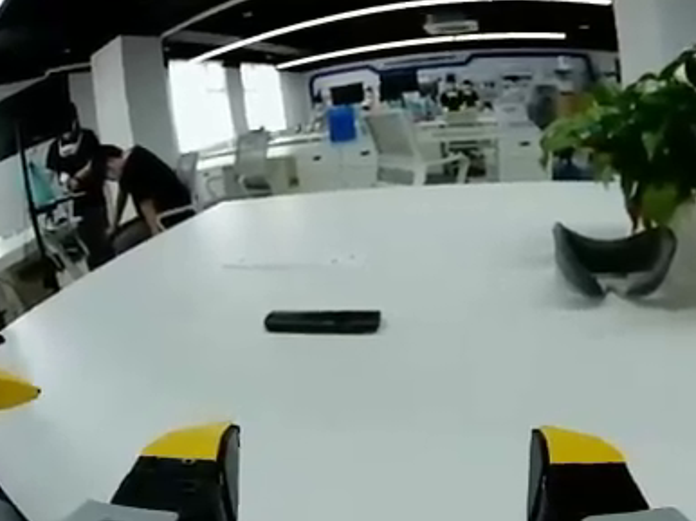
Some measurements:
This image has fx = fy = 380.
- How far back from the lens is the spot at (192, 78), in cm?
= 462.2
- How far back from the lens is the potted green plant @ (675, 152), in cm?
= 30.7
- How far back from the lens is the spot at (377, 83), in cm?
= 509.5
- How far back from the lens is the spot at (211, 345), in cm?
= 45.7
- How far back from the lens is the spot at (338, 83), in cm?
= 520.0
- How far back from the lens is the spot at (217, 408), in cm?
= 34.3
